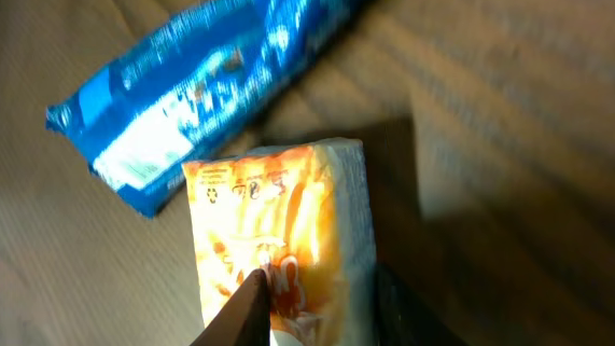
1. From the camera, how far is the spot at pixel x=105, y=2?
0.174 m.
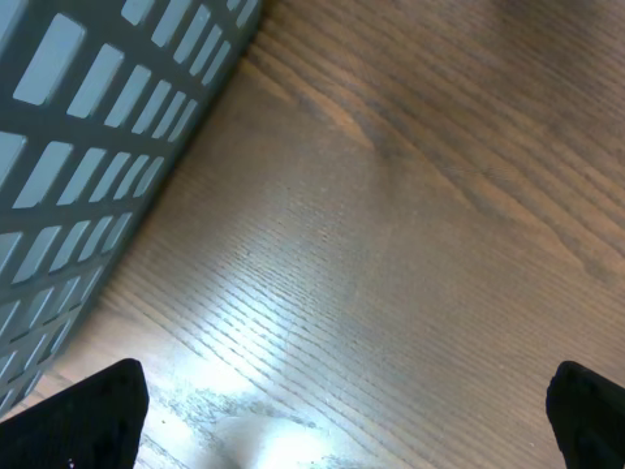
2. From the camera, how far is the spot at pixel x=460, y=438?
0.284 m.
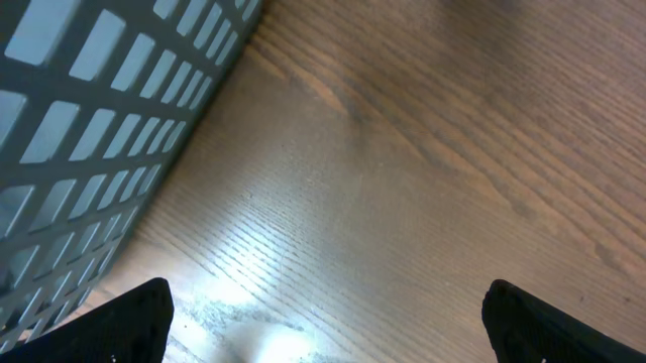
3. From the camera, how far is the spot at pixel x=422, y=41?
0.274 m.
